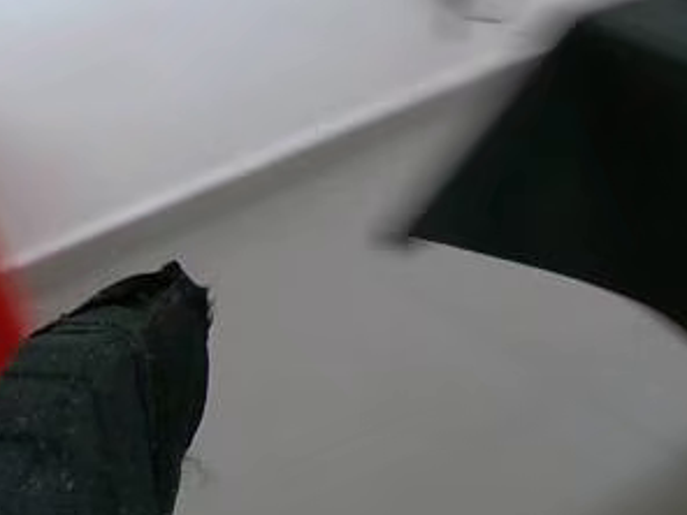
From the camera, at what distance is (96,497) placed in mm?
78

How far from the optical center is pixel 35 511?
0.228 feet

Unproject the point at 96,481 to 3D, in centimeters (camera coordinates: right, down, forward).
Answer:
(-1.9, 1.8, 7.8)

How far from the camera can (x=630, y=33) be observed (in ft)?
1.204

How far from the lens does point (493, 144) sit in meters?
0.400

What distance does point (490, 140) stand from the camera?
0.401 metres

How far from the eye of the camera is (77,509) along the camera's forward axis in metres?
0.075

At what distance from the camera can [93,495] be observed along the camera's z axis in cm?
7.8

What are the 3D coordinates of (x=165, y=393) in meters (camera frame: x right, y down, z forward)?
(-0.017, 0.013, 0.093)

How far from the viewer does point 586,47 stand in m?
0.379

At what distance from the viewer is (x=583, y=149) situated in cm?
38.4
